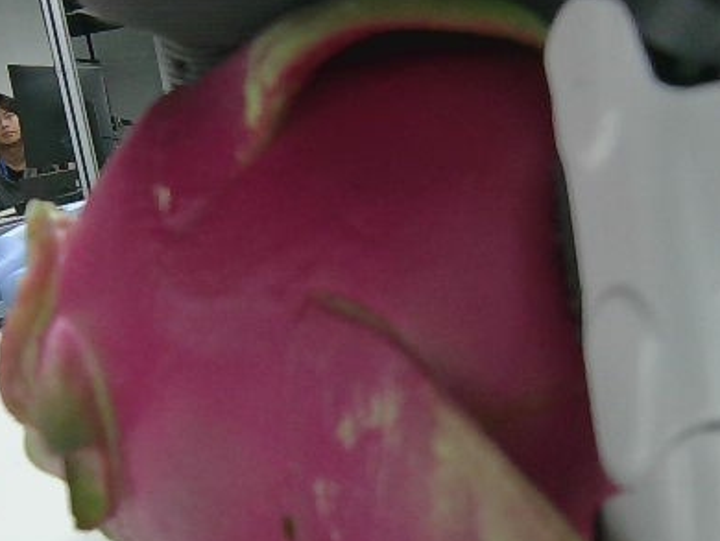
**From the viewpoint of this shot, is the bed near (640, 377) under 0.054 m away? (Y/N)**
I can't tell, because I don't see any bed.

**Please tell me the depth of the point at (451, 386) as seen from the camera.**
~0.084 m

